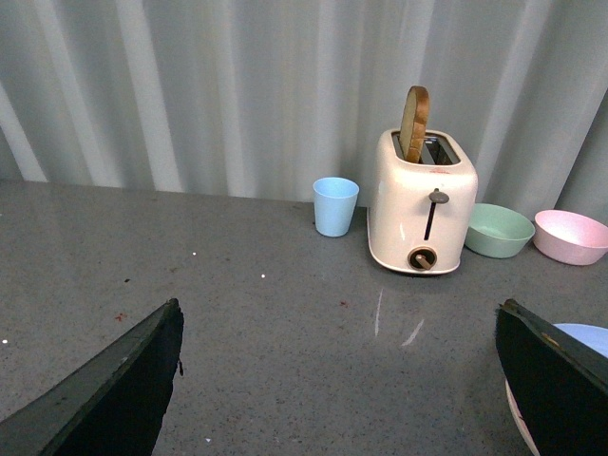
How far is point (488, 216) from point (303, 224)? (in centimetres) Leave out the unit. 33.2
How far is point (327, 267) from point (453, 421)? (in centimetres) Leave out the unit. 27.1
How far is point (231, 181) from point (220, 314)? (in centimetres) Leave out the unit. 34.8
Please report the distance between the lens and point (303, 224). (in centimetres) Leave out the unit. 68.5
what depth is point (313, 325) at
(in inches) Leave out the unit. 18.7
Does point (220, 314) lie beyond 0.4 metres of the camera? yes
